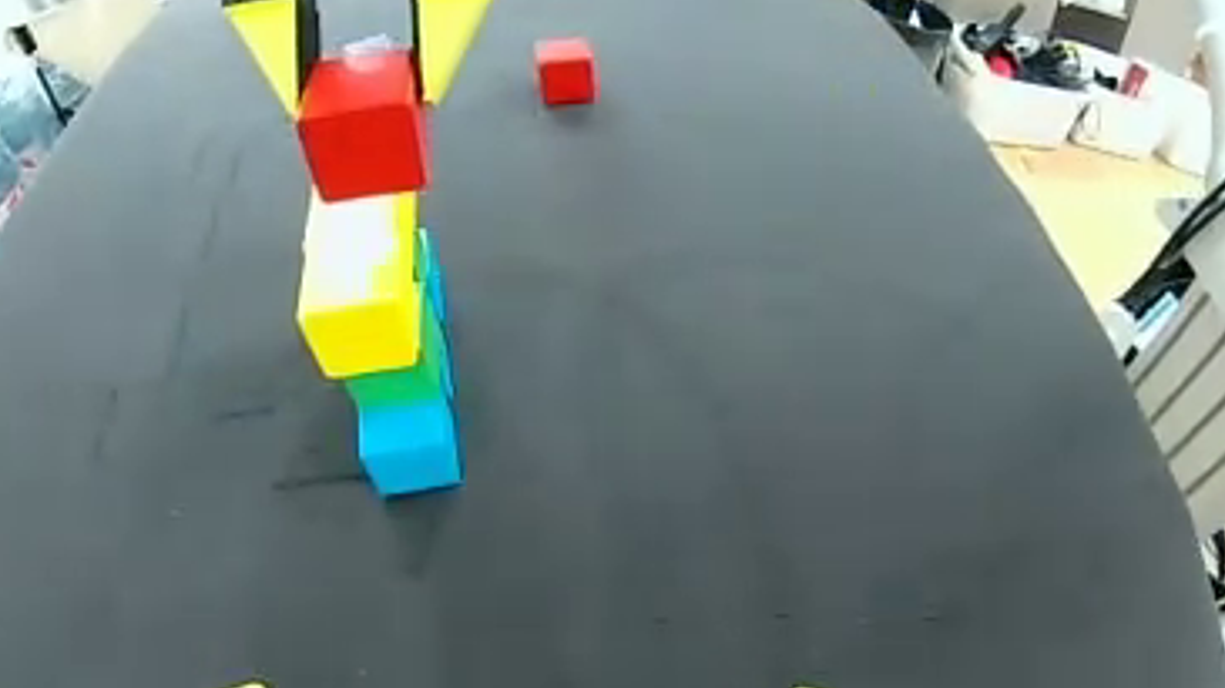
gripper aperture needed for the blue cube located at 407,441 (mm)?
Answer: 34 mm, roughly.
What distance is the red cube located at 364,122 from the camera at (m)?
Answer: Somewhere near 0.161 m.
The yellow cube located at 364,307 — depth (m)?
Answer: The yellow cube located at 364,307 sits about 0.194 m away.
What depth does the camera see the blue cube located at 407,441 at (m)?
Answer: It's roughly 0.240 m from the lens.
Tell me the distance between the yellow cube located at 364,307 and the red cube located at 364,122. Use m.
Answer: Estimated: 0.054 m.
